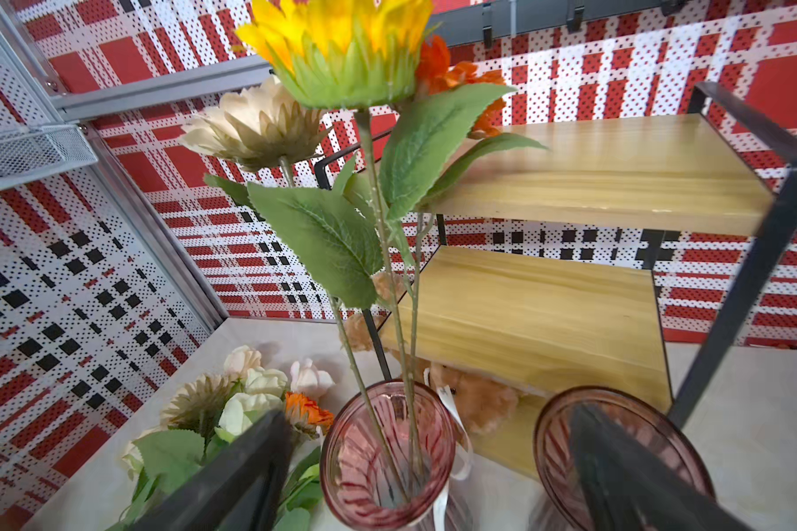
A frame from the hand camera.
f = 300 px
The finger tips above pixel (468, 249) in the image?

No

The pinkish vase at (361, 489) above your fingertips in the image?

No

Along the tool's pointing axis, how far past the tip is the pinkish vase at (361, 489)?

About 6.3 cm

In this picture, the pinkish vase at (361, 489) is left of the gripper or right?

Left

